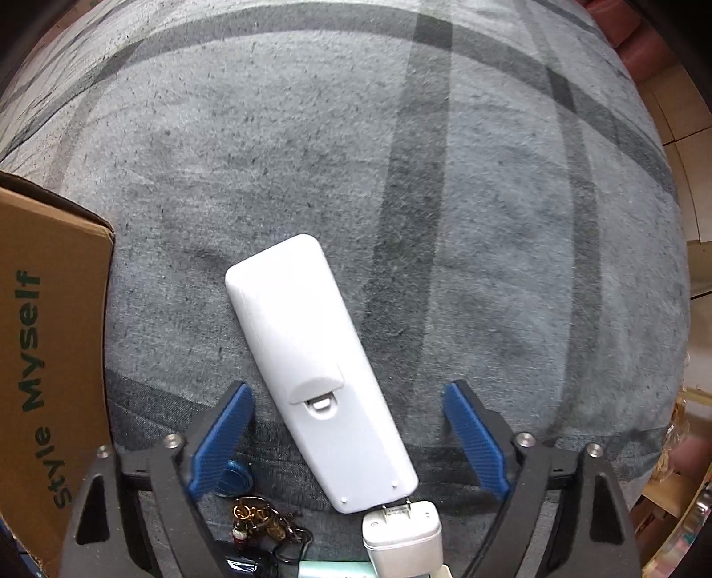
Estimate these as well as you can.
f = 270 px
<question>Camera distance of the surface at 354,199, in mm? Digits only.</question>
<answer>116</answer>
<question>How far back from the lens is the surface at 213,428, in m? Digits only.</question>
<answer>0.078</answer>
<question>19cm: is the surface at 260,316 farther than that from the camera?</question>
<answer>nope</answer>
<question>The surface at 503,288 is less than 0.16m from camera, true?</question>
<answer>yep</answer>
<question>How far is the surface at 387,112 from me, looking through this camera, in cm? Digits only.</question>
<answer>11.4</answer>
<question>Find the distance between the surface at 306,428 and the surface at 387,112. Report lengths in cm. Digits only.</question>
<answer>15.3</answer>
